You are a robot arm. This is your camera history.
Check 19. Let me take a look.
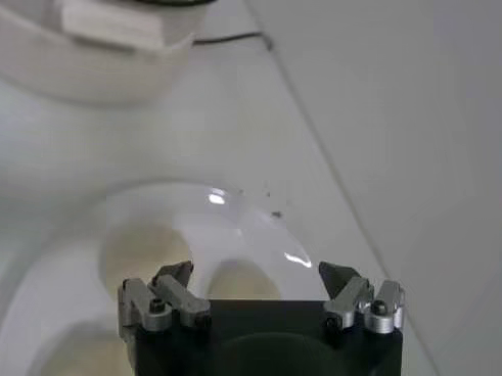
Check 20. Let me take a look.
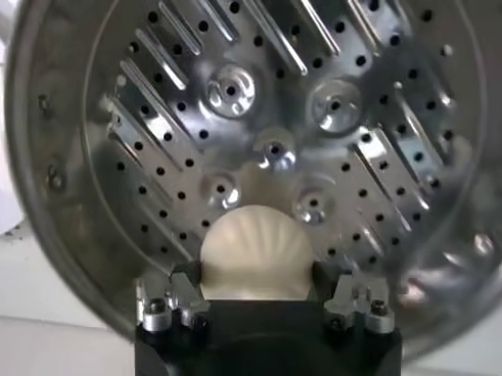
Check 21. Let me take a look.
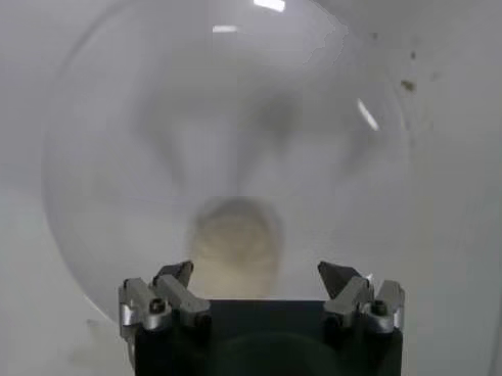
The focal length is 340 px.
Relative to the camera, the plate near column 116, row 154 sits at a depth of 0.281 m.
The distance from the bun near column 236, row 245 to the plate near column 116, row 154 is 0.133 m.
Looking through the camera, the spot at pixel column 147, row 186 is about 0.291 m away.
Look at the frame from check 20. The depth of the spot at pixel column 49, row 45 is 0.171 m.
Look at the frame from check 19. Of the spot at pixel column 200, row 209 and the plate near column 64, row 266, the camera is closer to the plate near column 64, row 266.
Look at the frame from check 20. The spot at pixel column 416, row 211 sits 0.251 m from the camera.
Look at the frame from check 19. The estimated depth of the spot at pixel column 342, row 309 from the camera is 0.152 m.
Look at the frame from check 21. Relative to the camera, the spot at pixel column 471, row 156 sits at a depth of 0.346 m.
